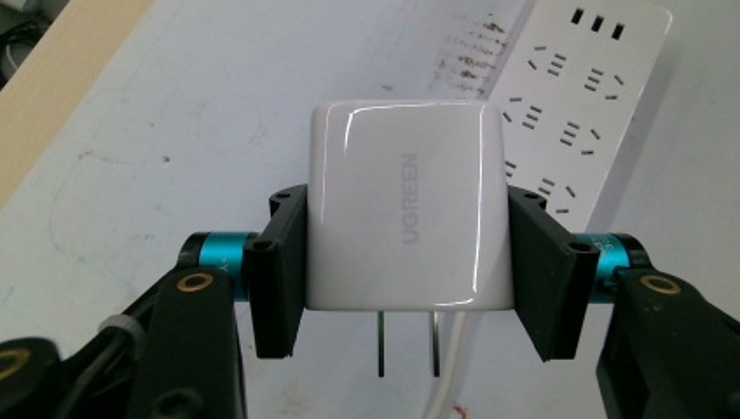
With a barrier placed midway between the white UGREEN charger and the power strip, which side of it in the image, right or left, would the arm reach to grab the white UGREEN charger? Left
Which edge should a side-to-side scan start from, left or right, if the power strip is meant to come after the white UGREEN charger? Left
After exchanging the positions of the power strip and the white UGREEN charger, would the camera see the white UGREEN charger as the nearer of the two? No
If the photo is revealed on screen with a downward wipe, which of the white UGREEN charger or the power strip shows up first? The power strip
